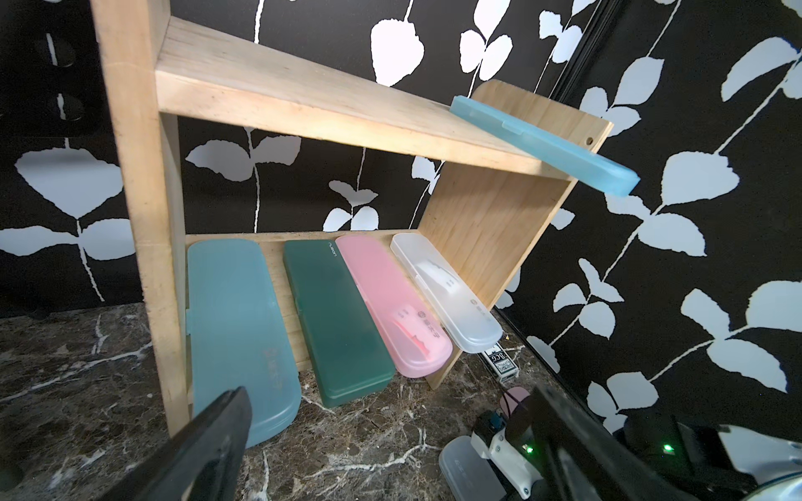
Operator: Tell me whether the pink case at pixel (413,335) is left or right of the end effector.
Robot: Right
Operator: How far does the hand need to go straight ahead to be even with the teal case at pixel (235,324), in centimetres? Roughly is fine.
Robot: 14 cm
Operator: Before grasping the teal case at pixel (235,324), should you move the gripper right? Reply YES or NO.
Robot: NO
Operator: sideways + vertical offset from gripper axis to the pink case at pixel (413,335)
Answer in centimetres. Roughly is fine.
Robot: Right: 2 cm / down: 14 cm
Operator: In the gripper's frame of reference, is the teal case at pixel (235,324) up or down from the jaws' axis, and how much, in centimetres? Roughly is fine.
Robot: Down: 9 cm
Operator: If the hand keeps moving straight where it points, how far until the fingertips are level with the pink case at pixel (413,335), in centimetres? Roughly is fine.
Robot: 18 cm
